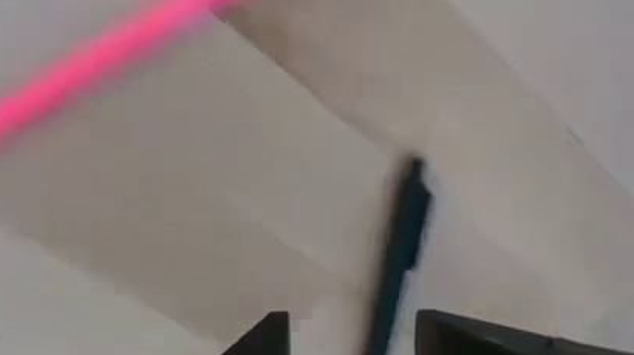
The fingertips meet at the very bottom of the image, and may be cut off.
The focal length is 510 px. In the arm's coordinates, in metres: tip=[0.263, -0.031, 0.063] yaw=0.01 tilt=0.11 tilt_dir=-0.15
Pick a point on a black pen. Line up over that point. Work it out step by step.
Black pen: pixel (388, 314)
Going straight down, the gripper lands at: (314, 222)
Error right in the picture ≈ 0.031 m
Error up in the picture ≈ -0.040 m
Picture right, in the arm's axes = (cos(yaw), sin(yaw)) = (cos(0.01), sin(0.01)) = (1.000, 0.010)
Picture up, in the arm's axes = (-sin(yaw), cos(yaw)) = (-0.010, 1.000)
Move = error right × picture right + error up × picture up = 0.031 × (1.000, 0.010) + (-0.040) × (-0.010, 1.000) = (0.031, -0.040) m
Goal = tip + move = (0.263, -0.031) + (0.031, -0.040) = (0.294, -0.071) m
Length of the move = √(0.031² + (-0.040)²) = 0.051 m
Lined up already (within 0.02 m)? 0.051 ≥ 0.02, so no
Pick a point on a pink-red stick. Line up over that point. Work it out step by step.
Pink-red stick: pixel (90, 67)
Going straight down, the gripper lands at: (314, 222)
Error right in the picture ≈ -0.069 m
Error up in the picture ≈ 0.054 m
Picture right, in the arm's axes = (cos(yaw), sin(yaw)) = (cos(0.01), sin(0.01)) = (1.000, 0.010)
Picture up, in the arm's axes = (-sin(yaw), cos(yaw)) = (-0.010, 1.000)
Move = error right × picture right + error up × picture up = -0.069 × (1.000, 0.010) + 0.054 × (-0.010, 1.000) = (-0.070, 0.053) m
Goal = tip + move = (0.263, -0.031) + (-0.070, 0.053) = (0.193, 0.022) m
Length of the move = √((-0.070)² + 0.053²) = 0.088 m
Lined up already (within 0.02 m)? 0.088 ≥ 0.02, so no
